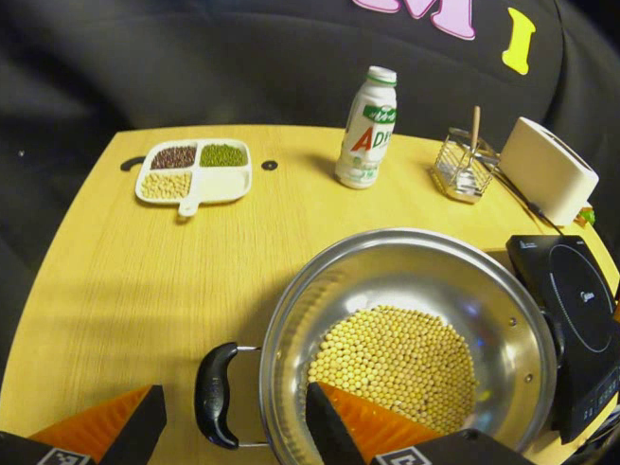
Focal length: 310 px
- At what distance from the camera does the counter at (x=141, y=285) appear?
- About 265 millimeters from the camera.
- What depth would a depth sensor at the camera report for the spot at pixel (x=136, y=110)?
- I'd estimate 490 millimeters.
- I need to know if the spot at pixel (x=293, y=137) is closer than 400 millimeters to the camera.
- No
